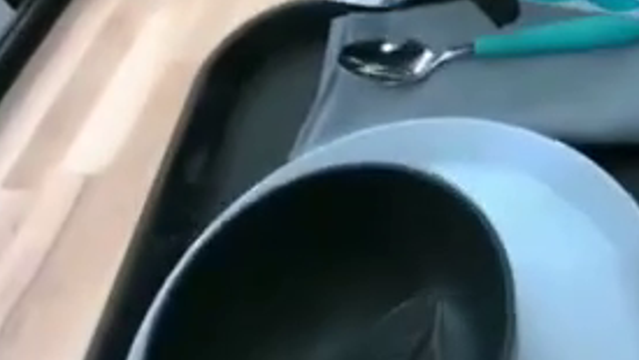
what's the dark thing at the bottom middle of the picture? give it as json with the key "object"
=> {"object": "black bowl"}
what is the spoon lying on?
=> the spoon is lying on a grey cloth or napkin.
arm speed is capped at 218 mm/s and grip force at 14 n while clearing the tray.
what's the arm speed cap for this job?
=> 218 mm/s
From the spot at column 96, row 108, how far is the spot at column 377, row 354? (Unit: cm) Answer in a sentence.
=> The direct distance between the spot at column 96, row 108 and the spot at column 377, row 354 works out to 52.4 centimeters.
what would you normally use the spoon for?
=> it's used for scooping up, eating or stirring food.
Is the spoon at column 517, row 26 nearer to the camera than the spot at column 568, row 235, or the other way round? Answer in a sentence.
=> For the spot at column 568, row 235 versus the spoon at column 517, row 26, closer to the camera is the spot at column 568, row 235.
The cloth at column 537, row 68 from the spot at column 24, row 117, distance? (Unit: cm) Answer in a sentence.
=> The 3D distance between the cloth at column 537, row 68 and the spot at column 24, row 117 comes to 39.0 centimeters.
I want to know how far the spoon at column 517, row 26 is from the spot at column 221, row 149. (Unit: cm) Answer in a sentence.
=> The segment joining the spoon at column 517, row 26 and the spot at column 221, row 149 has a length of 19.7 centimeters.
